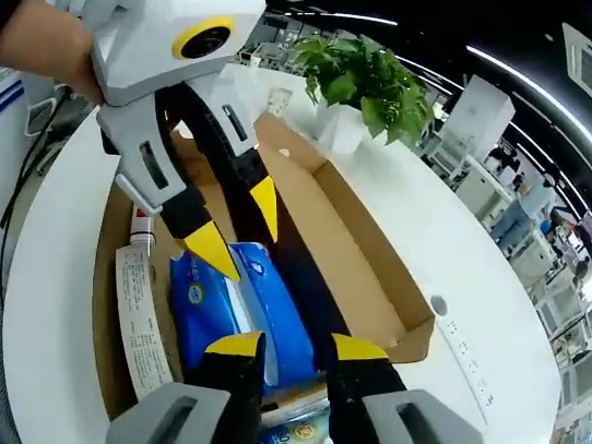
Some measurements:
(1) What depth does the camera see the spot at (116,301) at? Answer in a sentence.
Solution: The spot at (116,301) sits about 122 mm away.
(2) Between the spot at (116,301) and the spot at (186,52), what's the distance? Tell me briefly.
Solution: approx 161 mm
(3) Which of these is closer to the viewer: the spot at (287,226) or the spot at (413,256)? Answer in a sentence.
Solution: The spot at (287,226) is closer to the camera.
(4) Give the depth of the spot at (453,165) relative to the camera. Tell me briefly.
Solution: 2428 mm.
(5) Identify whichever of the spot at (145,283) and the spot at (132,93) lies farther from the camera. Answer in a sentence.
Solution: The spot at (145,283) is farther.
(6) Is distance camera to the spot at (186,52) smaller than 50 mm?
Solution: No.
